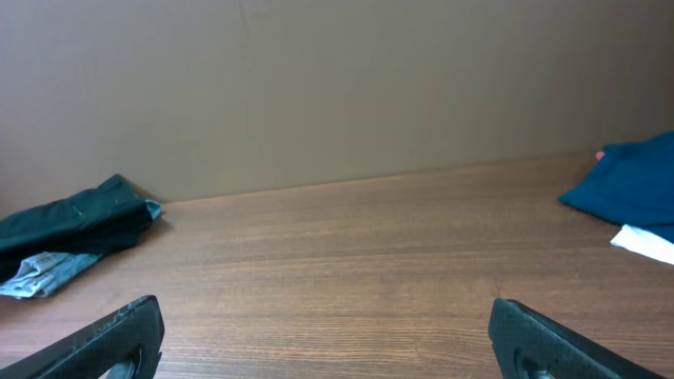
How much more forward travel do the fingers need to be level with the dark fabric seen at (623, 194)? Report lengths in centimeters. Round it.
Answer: 27
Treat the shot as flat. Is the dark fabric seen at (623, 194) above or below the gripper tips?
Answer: above
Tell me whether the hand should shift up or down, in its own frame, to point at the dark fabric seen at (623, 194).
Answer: down
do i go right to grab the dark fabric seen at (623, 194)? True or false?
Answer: true
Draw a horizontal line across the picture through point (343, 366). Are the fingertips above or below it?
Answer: above
